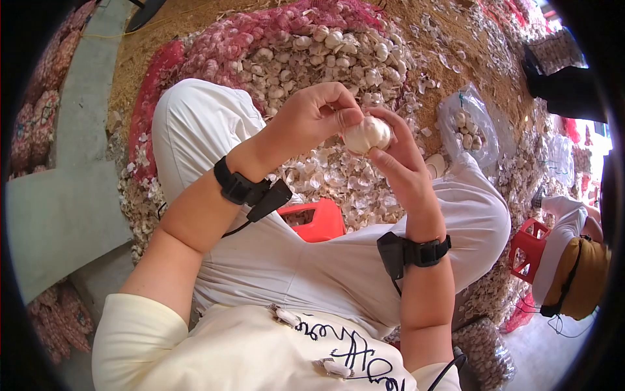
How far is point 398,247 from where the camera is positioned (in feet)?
0.82

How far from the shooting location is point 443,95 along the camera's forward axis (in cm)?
59.4

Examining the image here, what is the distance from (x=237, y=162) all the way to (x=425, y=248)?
25.9cm

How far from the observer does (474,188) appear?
0.32 m

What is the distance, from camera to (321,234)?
1.564 feet

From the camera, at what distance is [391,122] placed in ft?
0.71

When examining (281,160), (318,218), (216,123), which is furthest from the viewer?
(318,218)

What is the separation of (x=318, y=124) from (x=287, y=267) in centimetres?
22.4

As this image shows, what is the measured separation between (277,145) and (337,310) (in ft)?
0.83

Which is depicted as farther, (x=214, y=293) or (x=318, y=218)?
(x=318, y=218)

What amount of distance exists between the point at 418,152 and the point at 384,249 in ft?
0.44

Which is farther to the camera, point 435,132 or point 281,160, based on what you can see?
point 435,132

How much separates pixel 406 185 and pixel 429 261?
11.5 cm

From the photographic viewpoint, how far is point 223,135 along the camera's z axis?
32.0cm

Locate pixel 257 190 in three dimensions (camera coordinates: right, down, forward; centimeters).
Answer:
(-7.1, -1.2, 25.9)

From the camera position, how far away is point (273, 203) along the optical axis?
0.867 feet

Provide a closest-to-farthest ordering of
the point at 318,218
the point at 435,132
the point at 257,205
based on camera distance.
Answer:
the point at 257,205 < the point at 318,218 < the point at 435,132

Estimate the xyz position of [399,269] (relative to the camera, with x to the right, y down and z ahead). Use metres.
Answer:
(0.126, 0.100, 0.255)

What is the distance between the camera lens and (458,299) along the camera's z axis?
78.1 cm

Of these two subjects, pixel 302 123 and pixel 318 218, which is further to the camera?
pixel 318 218

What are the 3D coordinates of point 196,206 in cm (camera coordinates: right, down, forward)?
(-15.1, 0.9, 23.3)

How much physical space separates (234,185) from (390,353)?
0.29 m

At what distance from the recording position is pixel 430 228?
0.735 feet
